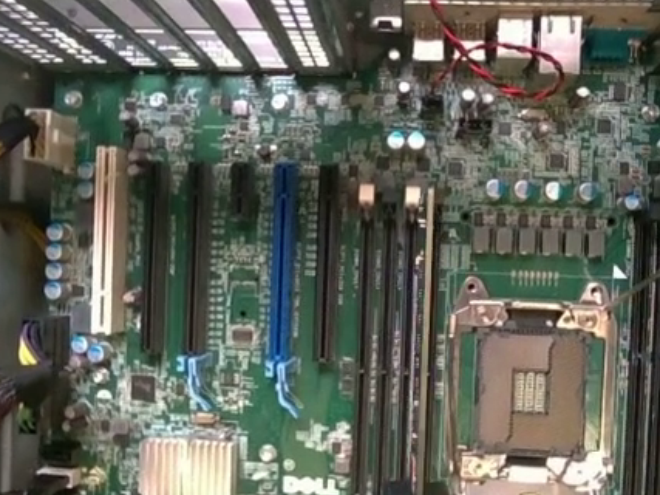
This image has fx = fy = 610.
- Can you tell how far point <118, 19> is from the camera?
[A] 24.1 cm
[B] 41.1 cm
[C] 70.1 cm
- A
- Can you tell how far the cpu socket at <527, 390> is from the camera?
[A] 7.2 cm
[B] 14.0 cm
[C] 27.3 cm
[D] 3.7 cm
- C
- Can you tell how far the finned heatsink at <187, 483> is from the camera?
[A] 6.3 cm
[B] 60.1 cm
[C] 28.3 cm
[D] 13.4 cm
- C
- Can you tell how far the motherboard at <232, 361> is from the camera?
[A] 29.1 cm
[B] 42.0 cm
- A
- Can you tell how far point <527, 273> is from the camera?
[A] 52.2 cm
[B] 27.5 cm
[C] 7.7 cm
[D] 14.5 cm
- B
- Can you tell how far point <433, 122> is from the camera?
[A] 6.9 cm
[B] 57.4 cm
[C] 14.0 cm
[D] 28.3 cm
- D
